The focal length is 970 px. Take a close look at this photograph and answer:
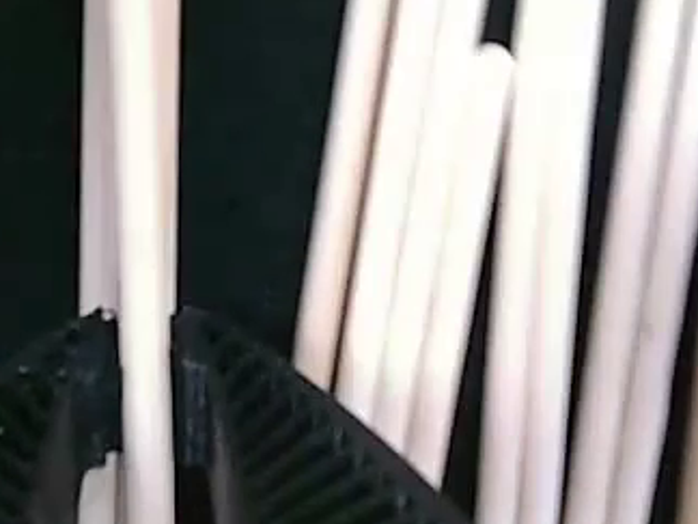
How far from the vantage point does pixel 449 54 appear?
13.6 cm

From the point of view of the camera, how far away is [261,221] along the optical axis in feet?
0.454

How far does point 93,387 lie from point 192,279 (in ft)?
0.087

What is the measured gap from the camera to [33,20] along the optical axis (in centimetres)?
12.6

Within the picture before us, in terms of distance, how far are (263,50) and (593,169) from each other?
0.051m

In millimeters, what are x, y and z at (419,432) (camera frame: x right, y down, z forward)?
(10, 26, 149)

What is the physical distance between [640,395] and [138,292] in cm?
7.8

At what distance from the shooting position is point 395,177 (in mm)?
139

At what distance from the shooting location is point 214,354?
4.83 inches

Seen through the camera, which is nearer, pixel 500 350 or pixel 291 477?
pixel 291 477

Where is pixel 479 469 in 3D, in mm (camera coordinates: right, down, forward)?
(20, 32, 153)

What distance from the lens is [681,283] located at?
150mm

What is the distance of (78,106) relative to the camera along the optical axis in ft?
0.427

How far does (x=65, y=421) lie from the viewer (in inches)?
4.38

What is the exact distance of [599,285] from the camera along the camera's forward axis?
0.149m

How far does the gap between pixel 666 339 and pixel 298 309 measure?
0.182 ft

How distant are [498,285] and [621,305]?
19 millimetres

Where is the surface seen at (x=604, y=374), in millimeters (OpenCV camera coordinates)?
(38, 17, 151)

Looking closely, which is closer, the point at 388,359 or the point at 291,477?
the point at 291,477

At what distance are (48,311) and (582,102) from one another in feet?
0.268
